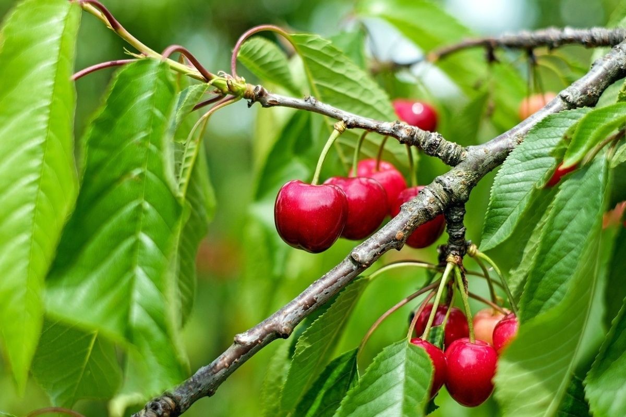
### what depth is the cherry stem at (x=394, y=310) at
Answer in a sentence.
The cherry stem at (x=394, y=310) appears at a camera distance of 31.0cm.

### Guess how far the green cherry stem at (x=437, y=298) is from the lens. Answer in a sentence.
Along the camera's viewing axis, the green cherry stem at (x=437, y=298) is 29.3cm out.

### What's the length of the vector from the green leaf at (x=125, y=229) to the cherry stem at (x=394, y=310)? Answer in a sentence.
The 3D distance between the green leaf at (x=125, y=229) and the cherry stem at (x=394, y=310) comes to 9.1cm.

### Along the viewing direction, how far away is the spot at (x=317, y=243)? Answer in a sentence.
The distance from the camera to the spot at (x=317, y=243) comes out to 31.0cm.

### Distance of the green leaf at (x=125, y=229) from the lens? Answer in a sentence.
The estimated depth of the green leaf at (x=125, y=229) from the camera is 27.2cm.

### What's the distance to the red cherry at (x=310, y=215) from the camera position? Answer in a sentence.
The camera sees the red cherry at (x=310, y=215) at a depth of 30.6cm.

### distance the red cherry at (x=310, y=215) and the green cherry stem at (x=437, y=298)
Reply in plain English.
Straight-line distance, the red cherry at (x=310, y=215) to the green cherry stem at (x=437, y=298): 4.8cm.

